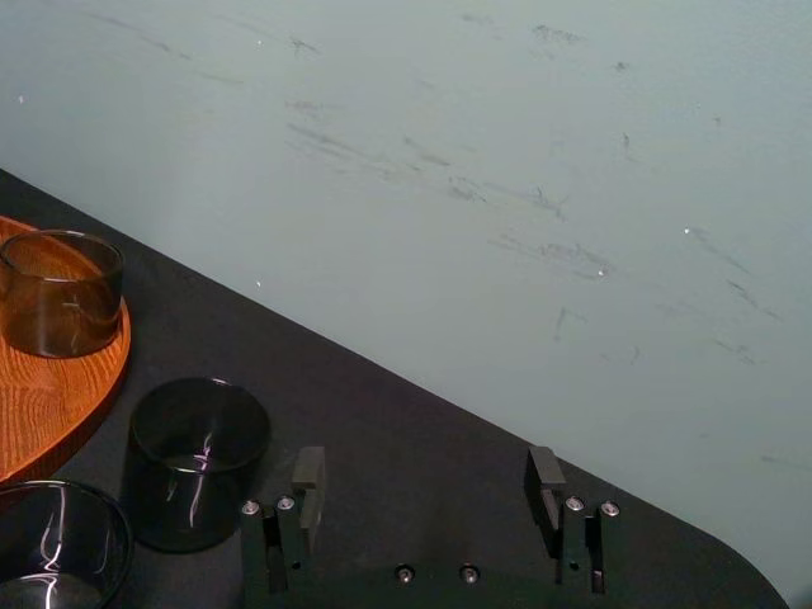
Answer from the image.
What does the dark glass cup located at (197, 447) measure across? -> 6.0cm wide.
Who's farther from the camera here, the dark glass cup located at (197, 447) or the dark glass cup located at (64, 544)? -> My answer is the dark glass cup located at (197, 447).
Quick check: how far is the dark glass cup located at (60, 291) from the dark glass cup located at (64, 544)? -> About 15.3cm.
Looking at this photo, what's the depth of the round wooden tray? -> That's 28.0cm.
